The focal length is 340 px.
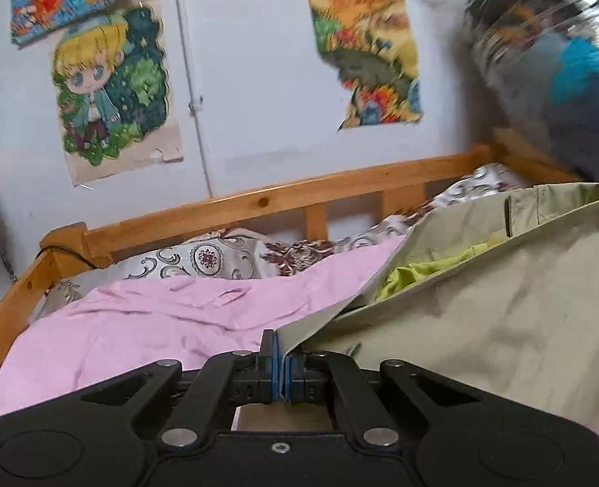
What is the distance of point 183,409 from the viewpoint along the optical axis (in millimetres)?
67

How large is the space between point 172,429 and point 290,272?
0.60m

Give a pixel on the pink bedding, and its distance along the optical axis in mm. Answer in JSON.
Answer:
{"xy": [166, 320], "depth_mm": 424}

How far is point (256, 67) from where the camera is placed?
64.2cm

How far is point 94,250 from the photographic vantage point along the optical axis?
1.961 feet

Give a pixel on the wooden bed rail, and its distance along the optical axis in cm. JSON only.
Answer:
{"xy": [277, 202], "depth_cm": 68.4}

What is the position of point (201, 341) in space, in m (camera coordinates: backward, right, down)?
(-0.437, -0.130, 0.131)

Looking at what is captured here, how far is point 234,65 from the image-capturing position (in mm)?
628

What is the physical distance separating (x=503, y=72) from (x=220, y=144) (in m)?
0.63

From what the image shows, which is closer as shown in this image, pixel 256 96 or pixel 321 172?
pixel 256 96

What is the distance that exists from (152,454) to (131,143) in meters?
0.69

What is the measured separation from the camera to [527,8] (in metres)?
0.47

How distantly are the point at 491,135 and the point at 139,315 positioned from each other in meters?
0.95

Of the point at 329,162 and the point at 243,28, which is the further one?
the point at 329,162

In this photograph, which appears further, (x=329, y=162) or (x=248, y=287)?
(x=329, y=162)

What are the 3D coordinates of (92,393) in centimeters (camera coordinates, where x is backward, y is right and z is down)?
(-6.9, -5.1, 3.7)

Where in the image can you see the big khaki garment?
(507, 306)

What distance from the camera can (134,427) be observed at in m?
0.06

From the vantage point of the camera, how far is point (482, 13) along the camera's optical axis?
22.21 inches

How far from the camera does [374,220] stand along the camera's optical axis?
77.9cm
